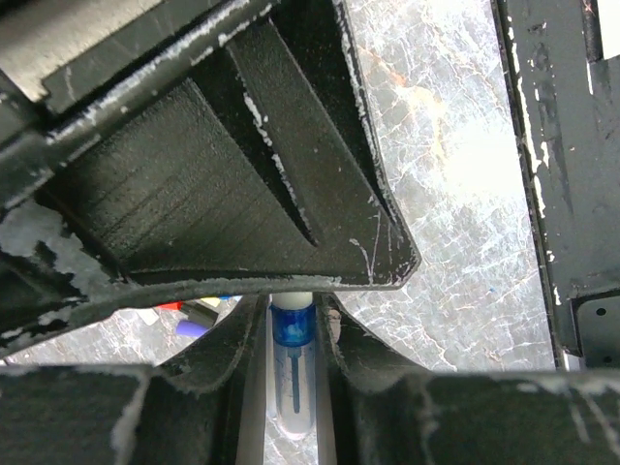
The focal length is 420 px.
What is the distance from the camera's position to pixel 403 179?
30.4 cm

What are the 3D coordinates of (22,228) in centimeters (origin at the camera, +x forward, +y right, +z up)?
(6.0, -4.2, 0.1)

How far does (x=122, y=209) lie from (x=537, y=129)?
28.3 cm

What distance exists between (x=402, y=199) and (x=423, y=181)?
1.9 cm

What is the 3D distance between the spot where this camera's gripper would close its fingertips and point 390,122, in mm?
183

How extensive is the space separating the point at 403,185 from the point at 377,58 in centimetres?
8.9

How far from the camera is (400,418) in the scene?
0.111 feet

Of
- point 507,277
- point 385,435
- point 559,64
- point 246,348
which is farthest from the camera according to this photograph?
point 507,277

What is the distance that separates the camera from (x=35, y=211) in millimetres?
61

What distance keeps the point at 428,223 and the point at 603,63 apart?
0.143m

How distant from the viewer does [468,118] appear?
28.3 cm

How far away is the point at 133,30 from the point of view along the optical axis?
2.25 inches

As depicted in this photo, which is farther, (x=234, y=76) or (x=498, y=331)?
(x=498, y=331)

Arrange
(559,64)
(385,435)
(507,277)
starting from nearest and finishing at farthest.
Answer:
(385,435), (559,64), (507,277)

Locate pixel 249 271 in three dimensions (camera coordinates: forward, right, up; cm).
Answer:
(8.6, -1.3, -0.8)

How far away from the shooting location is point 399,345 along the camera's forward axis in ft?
1.142

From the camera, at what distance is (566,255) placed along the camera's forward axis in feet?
0.982

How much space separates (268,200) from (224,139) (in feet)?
0.050

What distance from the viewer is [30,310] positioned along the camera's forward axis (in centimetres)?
6.3

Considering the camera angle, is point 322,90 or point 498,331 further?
point 498,331

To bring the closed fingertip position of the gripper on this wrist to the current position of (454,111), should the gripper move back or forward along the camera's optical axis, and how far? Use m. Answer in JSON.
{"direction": "forward", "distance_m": 0.134}

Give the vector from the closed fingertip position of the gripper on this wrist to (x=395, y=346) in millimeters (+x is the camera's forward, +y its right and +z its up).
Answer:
(200, 78, -75)

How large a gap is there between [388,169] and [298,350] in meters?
0.207

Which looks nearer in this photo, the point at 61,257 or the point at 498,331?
the point at 61,257

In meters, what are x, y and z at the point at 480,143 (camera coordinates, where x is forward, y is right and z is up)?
(0.287, 0.115, 0.060)

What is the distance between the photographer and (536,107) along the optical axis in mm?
273

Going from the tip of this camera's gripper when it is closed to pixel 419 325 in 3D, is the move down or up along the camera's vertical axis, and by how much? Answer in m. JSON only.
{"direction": "down", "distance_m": 0.056}
